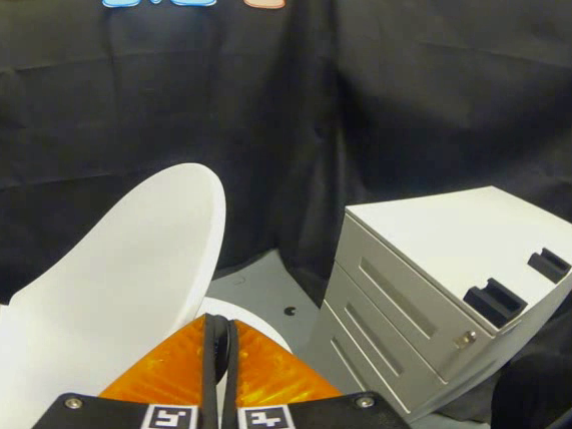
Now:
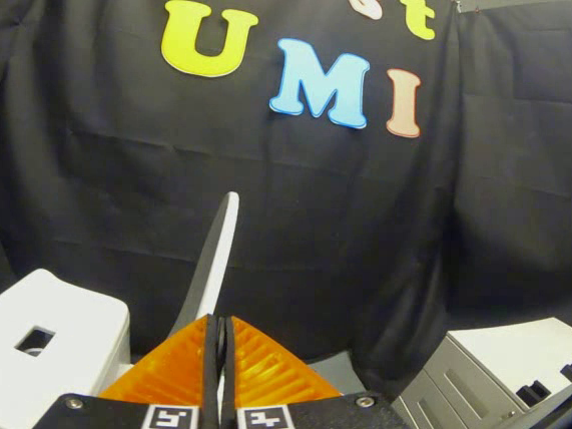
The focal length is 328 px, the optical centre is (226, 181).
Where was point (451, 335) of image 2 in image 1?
[351, 212]
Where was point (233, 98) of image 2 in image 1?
[67, 7]
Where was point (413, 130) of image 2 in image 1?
[276, 2]
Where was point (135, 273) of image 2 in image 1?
[12, 210]
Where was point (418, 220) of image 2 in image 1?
[304, 94]
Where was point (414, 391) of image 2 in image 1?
[335, 291]
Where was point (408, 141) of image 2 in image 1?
[272, 13]
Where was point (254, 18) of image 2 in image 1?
out of view
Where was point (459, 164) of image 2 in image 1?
[338, 31]
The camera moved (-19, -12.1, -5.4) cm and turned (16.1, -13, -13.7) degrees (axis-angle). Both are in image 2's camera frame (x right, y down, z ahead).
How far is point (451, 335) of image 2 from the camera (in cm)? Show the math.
Same point in image 1: (351, 212)
Lens distortion: too large to triangulate
Estimated depth ≈ 51.9 cm
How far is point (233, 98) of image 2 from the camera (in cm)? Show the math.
Same point in image 1: (67, 7)
Lens distortion: too large to triangulate
Estimated depth ≈ 103.9 cm
